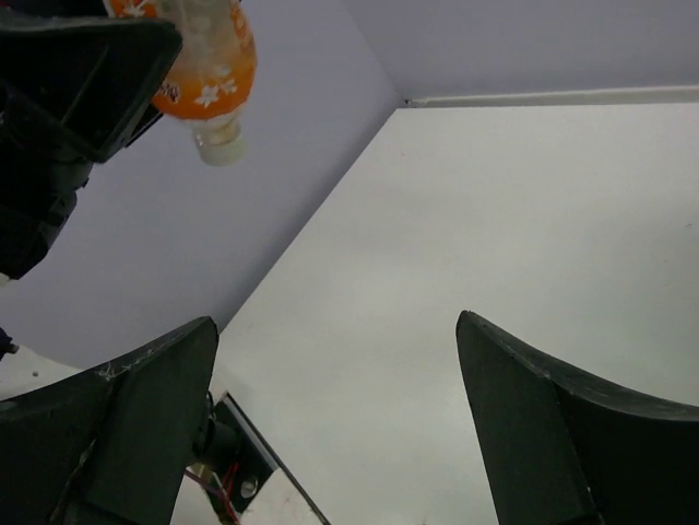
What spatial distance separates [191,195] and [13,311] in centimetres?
34.1

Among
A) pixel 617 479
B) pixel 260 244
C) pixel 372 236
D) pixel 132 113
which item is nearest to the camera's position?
pixel 617 479

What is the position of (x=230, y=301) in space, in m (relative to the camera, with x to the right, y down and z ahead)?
(-0.255, 0.075, 0.913)

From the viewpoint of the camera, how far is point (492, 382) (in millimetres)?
112

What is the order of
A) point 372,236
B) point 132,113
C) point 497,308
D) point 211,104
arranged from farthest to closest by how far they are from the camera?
point 372,236, point 497,308, point 211,104, point 132,113

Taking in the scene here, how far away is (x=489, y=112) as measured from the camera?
77.5 centimetres

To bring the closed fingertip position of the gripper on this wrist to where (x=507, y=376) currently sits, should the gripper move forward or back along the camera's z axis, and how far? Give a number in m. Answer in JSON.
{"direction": "back", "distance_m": 0.048}

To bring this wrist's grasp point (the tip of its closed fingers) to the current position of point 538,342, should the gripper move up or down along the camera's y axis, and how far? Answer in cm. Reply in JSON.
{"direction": "down", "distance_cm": 6.7}

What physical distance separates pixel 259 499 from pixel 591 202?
1.923 feet

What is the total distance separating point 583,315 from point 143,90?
18.38 inches

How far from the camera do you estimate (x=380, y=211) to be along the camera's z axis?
79.1 cm

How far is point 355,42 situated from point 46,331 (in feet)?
2.645

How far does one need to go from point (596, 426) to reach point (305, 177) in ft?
2.956

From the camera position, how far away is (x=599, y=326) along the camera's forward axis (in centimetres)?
45.7

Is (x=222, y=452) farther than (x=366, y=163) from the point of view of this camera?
No

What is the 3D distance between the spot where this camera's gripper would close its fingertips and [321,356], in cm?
53.4

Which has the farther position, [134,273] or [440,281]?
[134,273]

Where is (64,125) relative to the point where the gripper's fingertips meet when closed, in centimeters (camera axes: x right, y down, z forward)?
(-13.6, -8.8, 6.1)

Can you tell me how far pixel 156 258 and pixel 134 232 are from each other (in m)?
0.062

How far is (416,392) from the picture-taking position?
1.763ft

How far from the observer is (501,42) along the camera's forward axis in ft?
2.404

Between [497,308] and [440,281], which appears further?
[440,281]

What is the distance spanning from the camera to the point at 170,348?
112 mm

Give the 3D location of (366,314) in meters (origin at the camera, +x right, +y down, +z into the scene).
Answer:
(0.023, 0.074, 0.663)

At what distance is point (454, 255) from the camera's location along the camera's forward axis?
62.9 cm

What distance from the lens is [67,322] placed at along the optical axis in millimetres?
741

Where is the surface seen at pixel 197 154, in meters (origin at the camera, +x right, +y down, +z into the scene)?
(-0.282, -0.203, 0.786)
